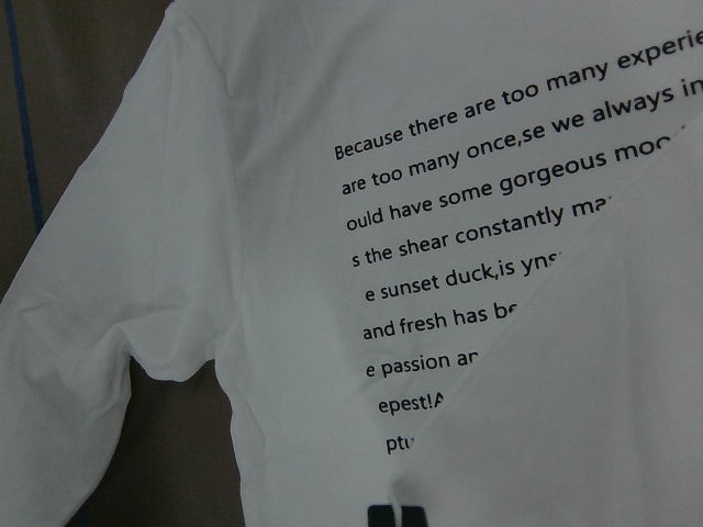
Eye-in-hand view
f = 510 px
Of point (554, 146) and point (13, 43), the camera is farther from point (13, 43).
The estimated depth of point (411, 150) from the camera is 0.30 m.
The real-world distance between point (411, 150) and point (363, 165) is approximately 0.03 m.
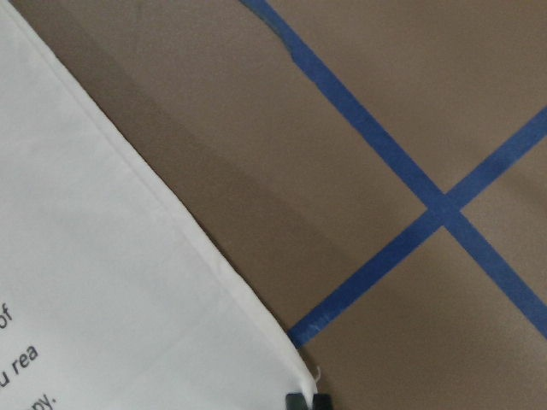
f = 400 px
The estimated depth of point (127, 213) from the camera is 0.20 m.
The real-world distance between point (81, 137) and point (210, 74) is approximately 0.07 m.
